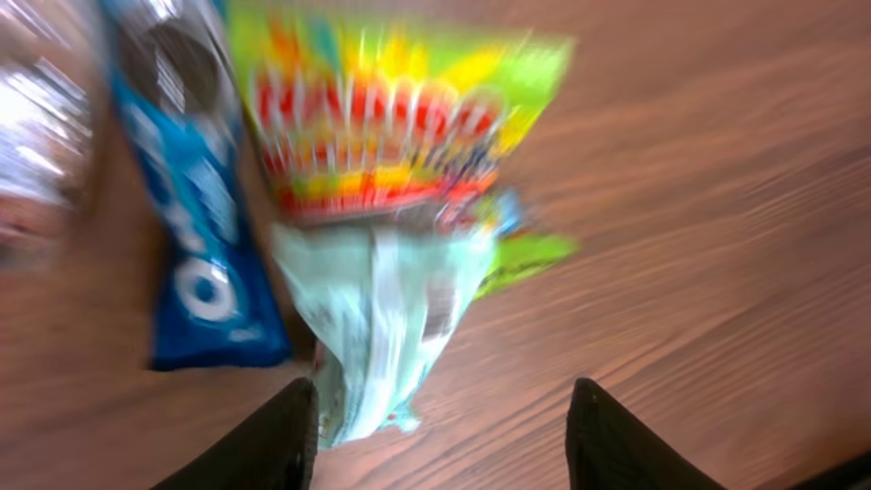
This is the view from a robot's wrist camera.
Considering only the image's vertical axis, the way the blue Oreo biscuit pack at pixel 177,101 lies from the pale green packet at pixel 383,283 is up.
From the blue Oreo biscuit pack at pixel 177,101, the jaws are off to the right as seen in the photo.
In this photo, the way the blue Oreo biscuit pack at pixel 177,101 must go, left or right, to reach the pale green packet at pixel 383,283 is right.
